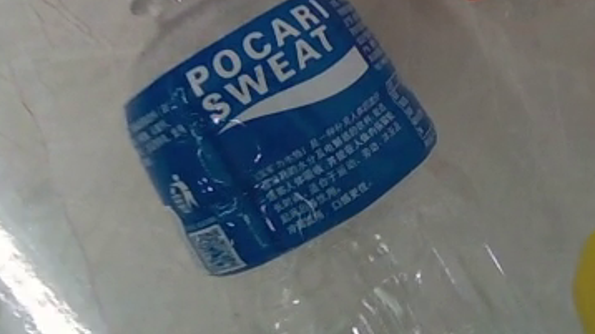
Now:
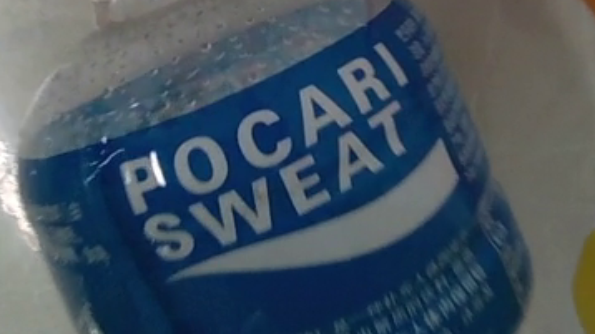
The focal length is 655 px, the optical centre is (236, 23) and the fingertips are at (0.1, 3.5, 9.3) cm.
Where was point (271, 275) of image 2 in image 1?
[271, 116]
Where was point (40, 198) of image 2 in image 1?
[143, 112]
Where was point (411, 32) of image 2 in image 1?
out of view
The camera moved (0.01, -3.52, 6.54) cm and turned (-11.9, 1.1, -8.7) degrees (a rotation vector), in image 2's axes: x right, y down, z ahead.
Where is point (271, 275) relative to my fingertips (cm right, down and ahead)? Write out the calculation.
Same point in image 1: (271, 116)
Lens distortion: small
Without the rotation = (271, 116) rotated by (11.9, -1.1, 8.7) degrees = (254, -17)
Shift in y = -17 - 275 = -292 px
Pixels from centre = -17 - 23 = -40 px
Depth = (focal length × move down - pixels from centre × move ahead) / shift = (655 × (-3.52) - (-40) × 6.54) / (-292) = (-2305.6 - (-261.6)) / (-292) = -2044 / (-292) = 7.0 cm
Right of the camera = (x - centre x) × depth / focal length = (271 - 236) × 7.0 / 655 = 0.4 cm
Down from the camera = (y - centre y) × depth / focal length = (275 - 23) × 7.0 / 655 = 2.7 cm
From the fingertips = (right, down, depth) - fingertips = (0.4, 2.7, 7.0) - (0.1, 3.5, 9.3) = (0.3, -0.8, -2.3) cm
Between the fingers? maybe
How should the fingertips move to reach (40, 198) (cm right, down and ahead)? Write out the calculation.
Same point in image 1: (143, 112)
Lens distortion: small
Without the rotation = (143, 112) rotated by (11.9, -1.1, 8.7) degrees = (129, -40)
Shift in y = -40 - 198 = -238 px
Pixels from centre = -40 - 23 = -63 px
Depth = (focal length × move down - pixels from centre × move ahead) / shift = (655 × (-3.52) - (-63) × 6.54) / (-238) = (-2305.6 - (-412.02)) / (-238) = -1893.58 / (-238) = 8.0 cm
Right of the camera = (x - centre x) × depth / focal length = (40 - 236) × 8.0 / 655 = -2.4 cm
Down from the camera = (y - centre y) × depth / focal length = (198 - 23) × 8.0 / 655 = 2.1 cm
From the fingertips = (right, down, depth) - fingertips = (-2.4, 2.1, 8.0) - (0.1, 3.5, 9.3) = (-2.5, -1.4, -1.3) cm
Between the fingers? no
